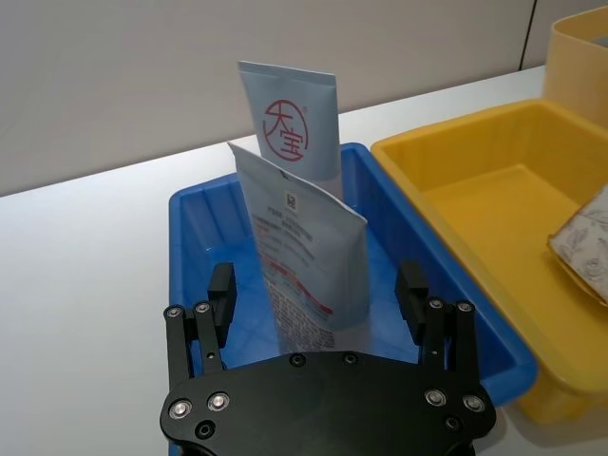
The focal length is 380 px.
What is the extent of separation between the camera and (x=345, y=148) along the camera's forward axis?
1.093 feet

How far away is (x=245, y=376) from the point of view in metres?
0.115

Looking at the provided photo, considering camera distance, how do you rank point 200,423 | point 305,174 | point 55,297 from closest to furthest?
point 200,423 < point 305,174 < point 55,297

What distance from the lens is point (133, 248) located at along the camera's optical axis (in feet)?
1.220

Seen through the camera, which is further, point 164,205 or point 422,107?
point 422,107

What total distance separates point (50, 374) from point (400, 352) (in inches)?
10.29

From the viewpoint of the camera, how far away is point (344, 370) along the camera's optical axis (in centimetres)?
11.6

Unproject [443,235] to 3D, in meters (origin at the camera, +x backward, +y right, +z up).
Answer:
(-0.246, 0.093, -0.004)

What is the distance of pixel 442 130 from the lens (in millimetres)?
335

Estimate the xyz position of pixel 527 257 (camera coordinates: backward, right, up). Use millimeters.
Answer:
(-308, 187, -24)

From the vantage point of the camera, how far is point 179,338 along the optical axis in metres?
0.144

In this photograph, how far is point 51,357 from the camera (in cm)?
29.0

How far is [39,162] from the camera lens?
1.495 ft

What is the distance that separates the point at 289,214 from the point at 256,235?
3.6cm

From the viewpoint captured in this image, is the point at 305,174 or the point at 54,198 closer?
the point at 305,174

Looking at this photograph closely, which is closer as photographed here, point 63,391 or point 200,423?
point 200,423

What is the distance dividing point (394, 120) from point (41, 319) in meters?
0.451

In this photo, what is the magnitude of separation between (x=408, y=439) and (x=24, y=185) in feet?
1.775

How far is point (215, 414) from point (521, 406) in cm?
21.0

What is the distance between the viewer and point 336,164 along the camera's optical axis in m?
0.229

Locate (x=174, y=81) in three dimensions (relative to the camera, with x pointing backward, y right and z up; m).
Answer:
(-0.443, -0.153, 0.177)

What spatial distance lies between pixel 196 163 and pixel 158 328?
0.236 metres

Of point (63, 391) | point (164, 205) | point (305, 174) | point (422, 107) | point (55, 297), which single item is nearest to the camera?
point (305, 174)
